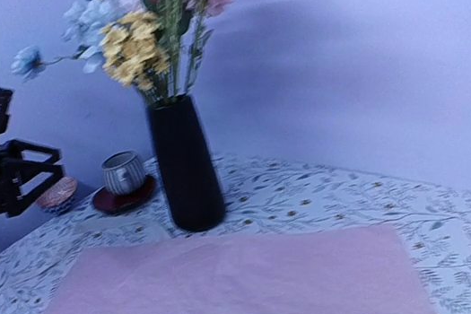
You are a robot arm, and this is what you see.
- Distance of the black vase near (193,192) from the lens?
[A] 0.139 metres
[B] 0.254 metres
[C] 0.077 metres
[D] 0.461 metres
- [D] 0.461 metres
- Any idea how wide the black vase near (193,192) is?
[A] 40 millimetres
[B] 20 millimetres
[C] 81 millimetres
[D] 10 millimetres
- [C] 81 millimetres
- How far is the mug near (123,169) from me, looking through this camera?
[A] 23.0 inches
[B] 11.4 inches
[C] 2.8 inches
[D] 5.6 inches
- [A] 23.0 inches
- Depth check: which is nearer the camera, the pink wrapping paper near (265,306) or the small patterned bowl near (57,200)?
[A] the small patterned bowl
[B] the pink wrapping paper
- [B] the pink wrapping paper
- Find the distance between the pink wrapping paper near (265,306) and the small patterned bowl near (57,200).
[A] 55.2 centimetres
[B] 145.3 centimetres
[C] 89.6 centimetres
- [A] 55.2 centimetres
